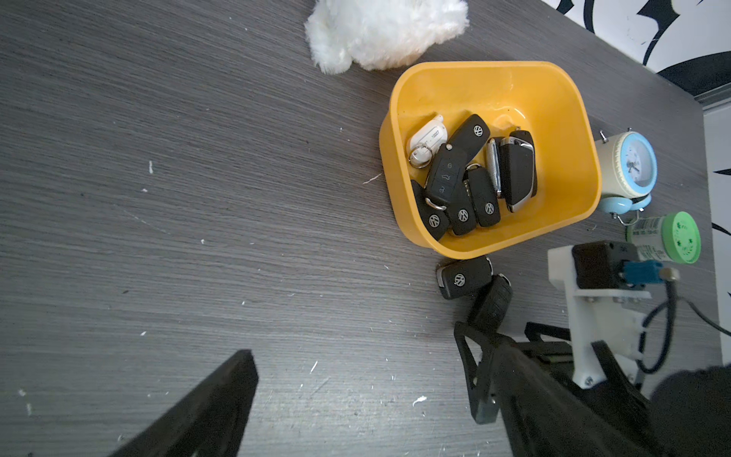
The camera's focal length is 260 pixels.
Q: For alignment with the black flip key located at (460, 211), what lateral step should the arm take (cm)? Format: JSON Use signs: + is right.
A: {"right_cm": 9.6}
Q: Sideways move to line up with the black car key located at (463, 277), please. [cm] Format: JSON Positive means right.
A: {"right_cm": 9.7}
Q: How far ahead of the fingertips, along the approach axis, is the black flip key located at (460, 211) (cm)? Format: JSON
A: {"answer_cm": 18.7}
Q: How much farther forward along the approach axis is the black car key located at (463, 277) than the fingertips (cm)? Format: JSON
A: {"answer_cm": 15.3}
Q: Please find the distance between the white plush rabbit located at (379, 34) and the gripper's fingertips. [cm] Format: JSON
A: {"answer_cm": 23.8}
